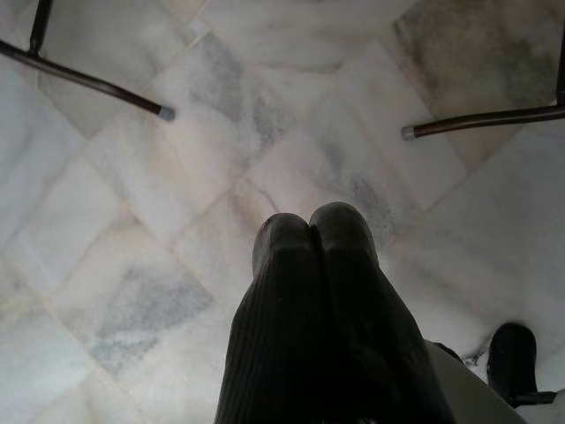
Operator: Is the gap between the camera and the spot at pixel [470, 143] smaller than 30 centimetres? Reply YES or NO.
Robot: NO
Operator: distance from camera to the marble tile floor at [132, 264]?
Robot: About 71.3 centimetres
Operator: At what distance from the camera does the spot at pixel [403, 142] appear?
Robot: About 67.6 centimetres
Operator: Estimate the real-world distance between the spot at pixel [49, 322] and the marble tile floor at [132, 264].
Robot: About 21.1 centimetres
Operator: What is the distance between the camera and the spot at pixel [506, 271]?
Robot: About 63.7 centimetres
